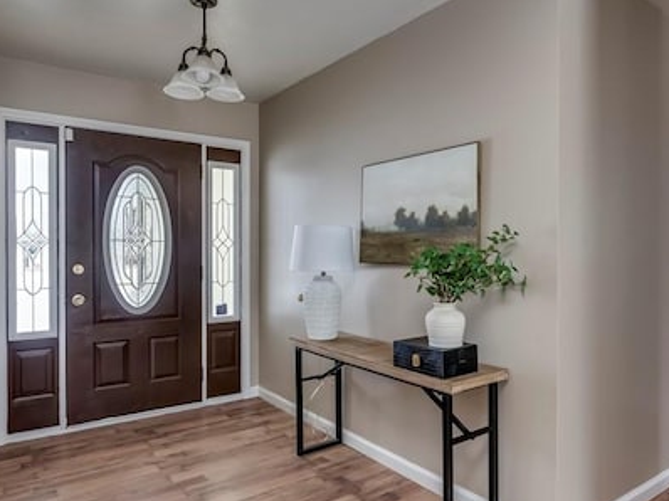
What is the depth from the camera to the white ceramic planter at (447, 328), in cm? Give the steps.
Opposite edges: (445, 302), (445, 348)
Actual span across the line of sight ≈ 20.4 cm
Span in pixels = 348 - 302 = 46 px
Focal length ≈ 510 px
Depth = focal length × actual span / span in pixels = 510 × 20.4 / 46 = 226.2 cm
